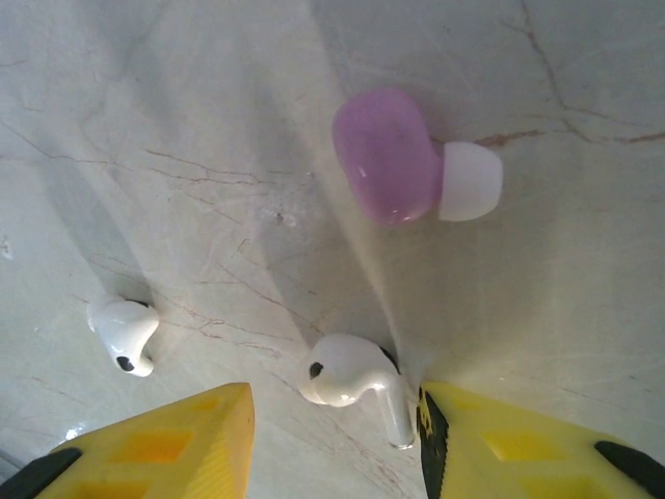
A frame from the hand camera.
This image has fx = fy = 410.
For pixel (185, 282) and pixel (388, 241), which is farther from the camera? Answer: pixel (185, 282)
From the viewpoint of this shot, is pixel (120, 230) under 20 centimetres away? Answer: yes
How far back from the lens is the table seen at (208, 104)? Answer: 8.3 centimetres
If I'm looking through this camera, how far away is the white earbud seen at (347, 374)? Answer: 8.8 centimetres
What's the range from the camera to pixel (126, 240)? Answer: 11.3 centimetres
